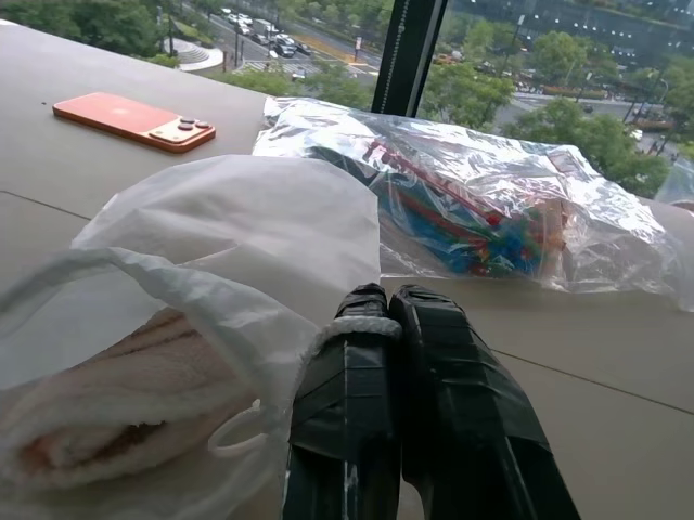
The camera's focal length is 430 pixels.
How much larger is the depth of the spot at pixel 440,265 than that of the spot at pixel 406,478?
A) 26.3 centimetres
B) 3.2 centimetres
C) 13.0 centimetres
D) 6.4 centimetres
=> A) 26.3 centimetres
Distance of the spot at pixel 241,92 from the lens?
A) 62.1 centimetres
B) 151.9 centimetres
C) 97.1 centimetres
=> A) 62.1 centimetres
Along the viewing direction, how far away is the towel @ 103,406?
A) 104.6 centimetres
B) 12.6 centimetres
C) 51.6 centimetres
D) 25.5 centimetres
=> B) 12.6 centimetres
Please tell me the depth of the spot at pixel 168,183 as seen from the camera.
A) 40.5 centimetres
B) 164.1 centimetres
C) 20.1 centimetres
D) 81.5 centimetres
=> C) 20.1 centimetres
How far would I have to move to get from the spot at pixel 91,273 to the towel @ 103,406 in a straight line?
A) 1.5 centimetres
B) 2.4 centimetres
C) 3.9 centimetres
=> C) 3.9 centimetres
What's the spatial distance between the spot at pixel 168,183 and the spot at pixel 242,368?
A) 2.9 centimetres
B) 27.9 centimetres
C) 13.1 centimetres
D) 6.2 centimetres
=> C) 13.1 centimetres
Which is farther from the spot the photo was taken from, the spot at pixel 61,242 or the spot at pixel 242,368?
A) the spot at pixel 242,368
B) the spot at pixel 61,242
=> B) the spot at pixel 61,242
